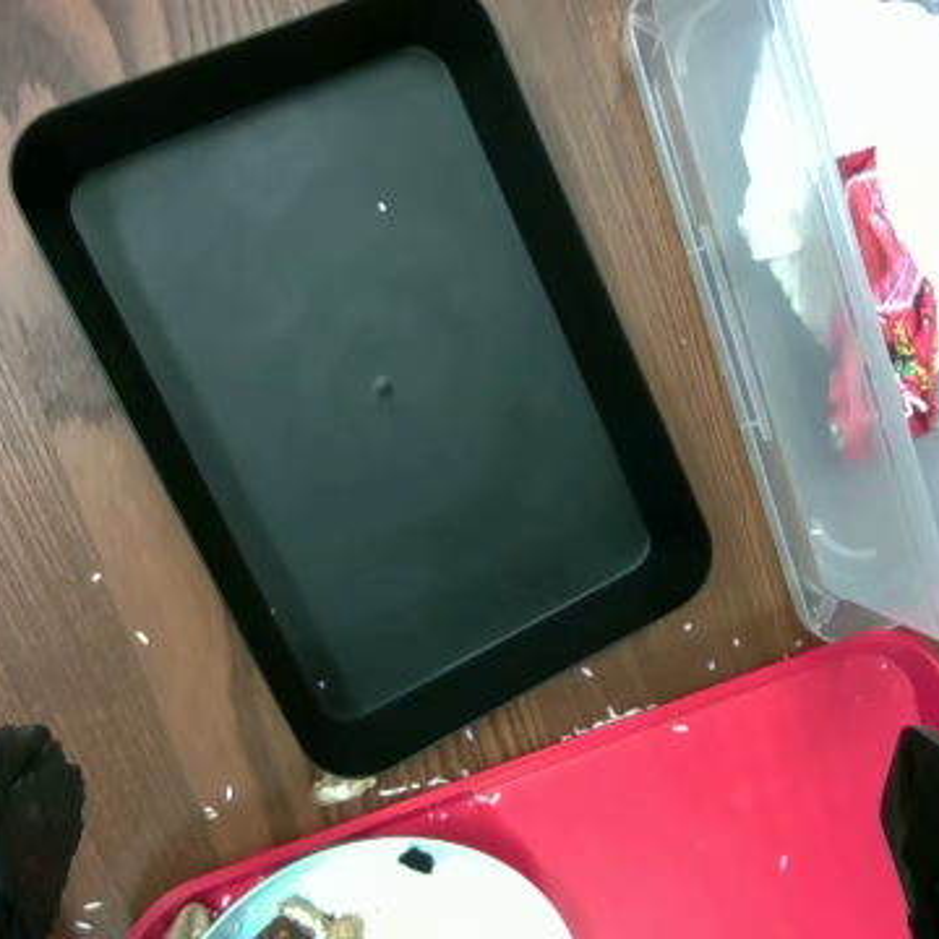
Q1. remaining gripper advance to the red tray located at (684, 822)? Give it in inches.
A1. 8.5 inches

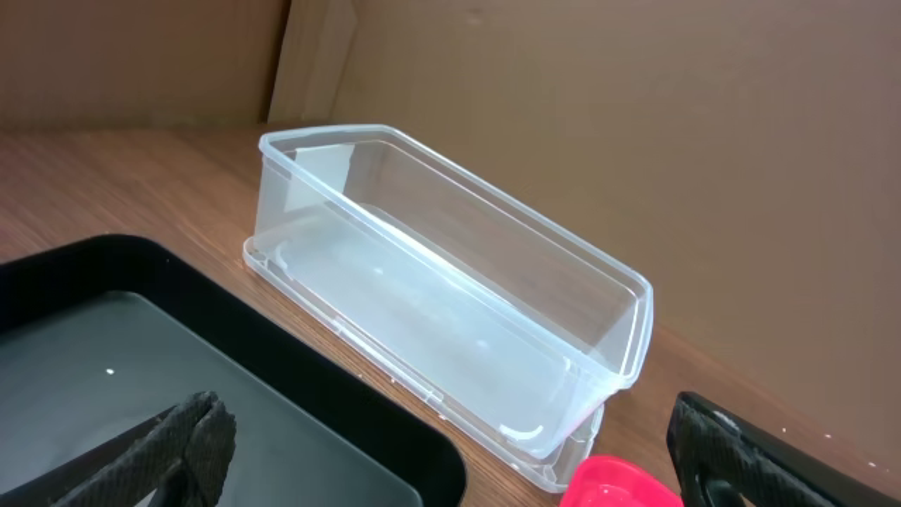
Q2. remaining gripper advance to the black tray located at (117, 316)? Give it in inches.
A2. 6.6 inches

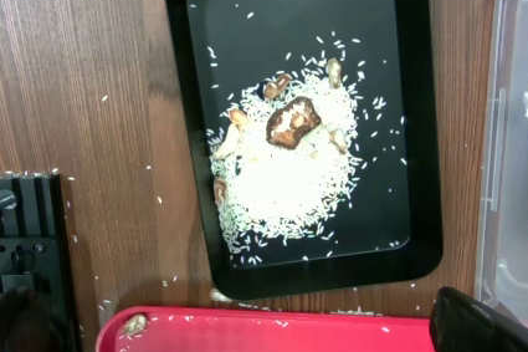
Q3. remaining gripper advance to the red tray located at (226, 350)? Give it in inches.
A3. 7.6 inches

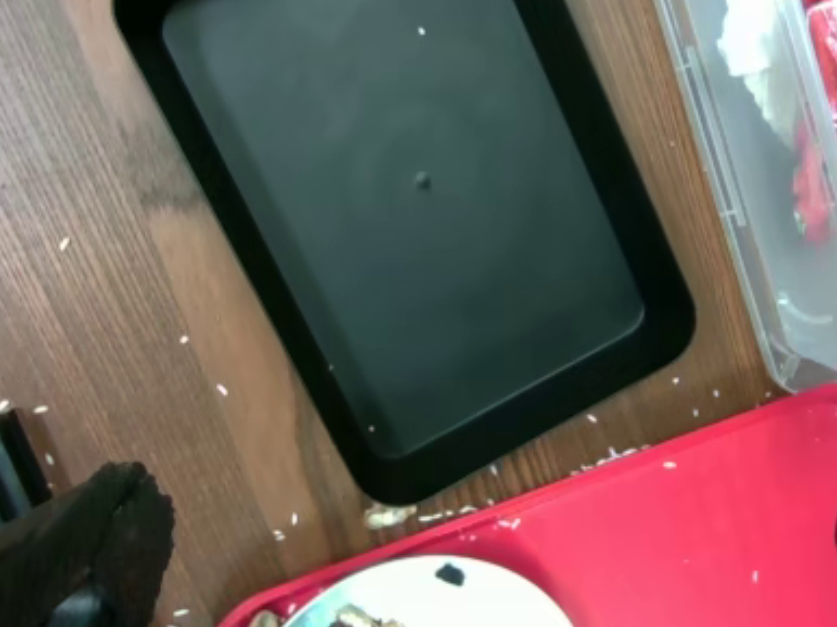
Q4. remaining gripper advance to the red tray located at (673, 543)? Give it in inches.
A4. 8.5 inches

